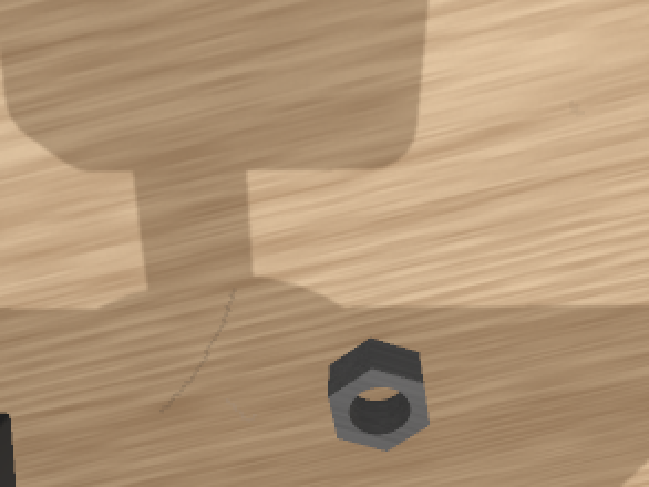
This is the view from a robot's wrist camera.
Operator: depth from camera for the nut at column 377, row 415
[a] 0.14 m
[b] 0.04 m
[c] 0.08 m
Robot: a
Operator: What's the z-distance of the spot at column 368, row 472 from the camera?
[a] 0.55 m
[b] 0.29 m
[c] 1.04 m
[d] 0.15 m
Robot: d
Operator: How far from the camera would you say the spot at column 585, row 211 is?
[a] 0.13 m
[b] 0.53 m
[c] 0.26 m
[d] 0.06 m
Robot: a
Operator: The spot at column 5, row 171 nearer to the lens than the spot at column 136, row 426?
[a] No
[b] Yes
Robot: b
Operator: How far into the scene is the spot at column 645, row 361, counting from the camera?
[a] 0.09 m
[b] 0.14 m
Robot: b
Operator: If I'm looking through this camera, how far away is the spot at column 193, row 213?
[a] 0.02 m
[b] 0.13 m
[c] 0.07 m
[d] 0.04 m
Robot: b
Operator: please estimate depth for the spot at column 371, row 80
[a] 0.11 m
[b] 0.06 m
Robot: a
